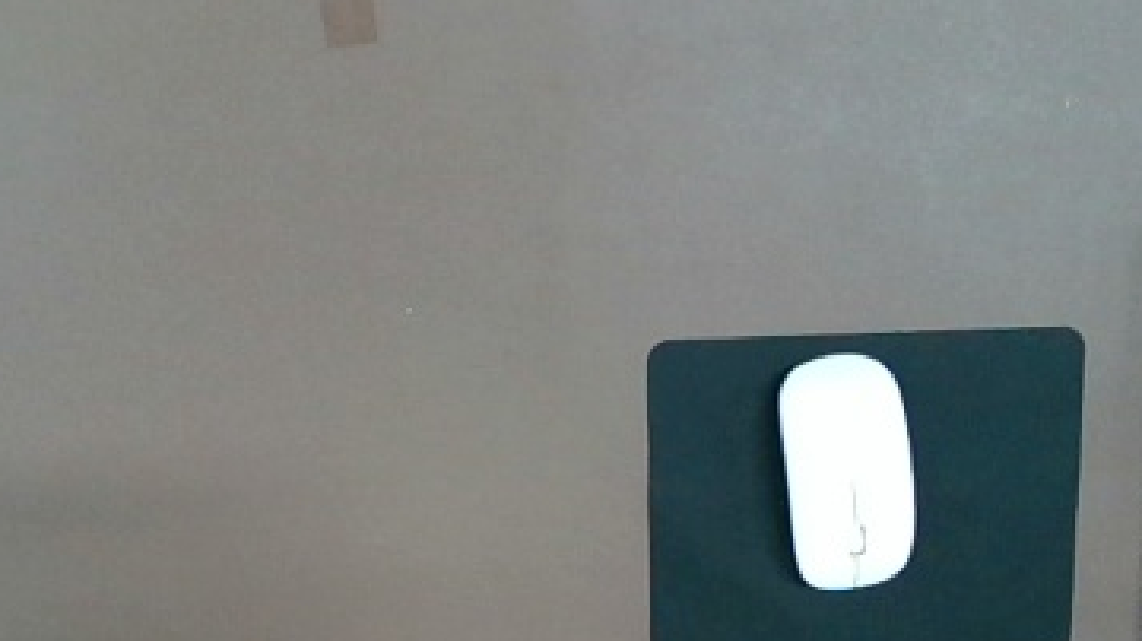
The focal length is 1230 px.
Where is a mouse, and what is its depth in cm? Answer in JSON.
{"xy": [845, 439], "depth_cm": 57.0}
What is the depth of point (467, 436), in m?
0.589
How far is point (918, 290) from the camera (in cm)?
57.6
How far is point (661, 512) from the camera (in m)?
0.595
